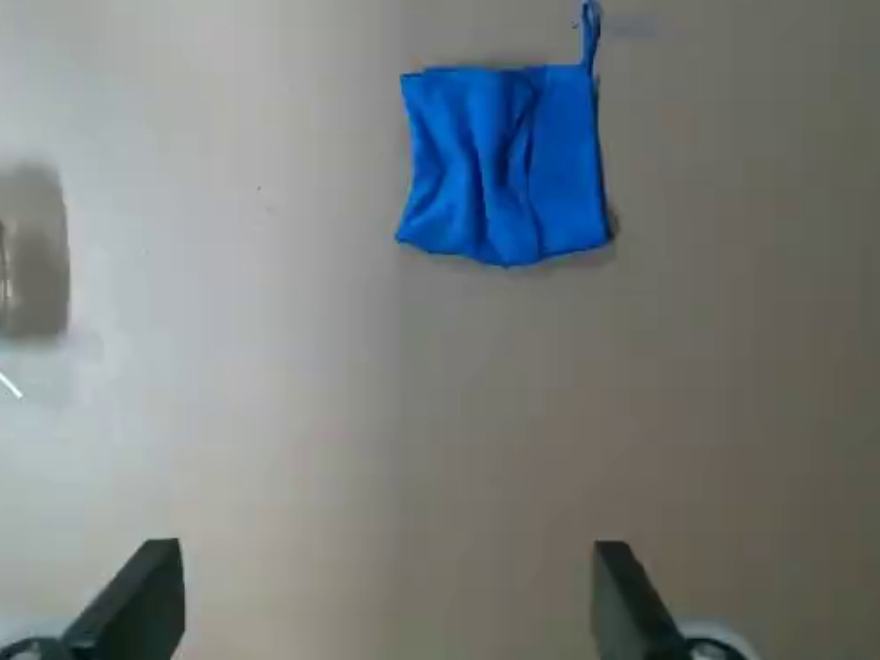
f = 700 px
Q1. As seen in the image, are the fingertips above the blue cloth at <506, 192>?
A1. no

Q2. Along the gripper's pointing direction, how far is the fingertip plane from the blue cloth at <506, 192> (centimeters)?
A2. 39.5

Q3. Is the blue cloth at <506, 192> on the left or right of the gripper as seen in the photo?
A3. right

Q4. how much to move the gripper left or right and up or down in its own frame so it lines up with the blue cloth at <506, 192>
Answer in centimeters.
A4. 6.5 to the right; 9.6 up

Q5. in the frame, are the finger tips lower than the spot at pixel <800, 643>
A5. no

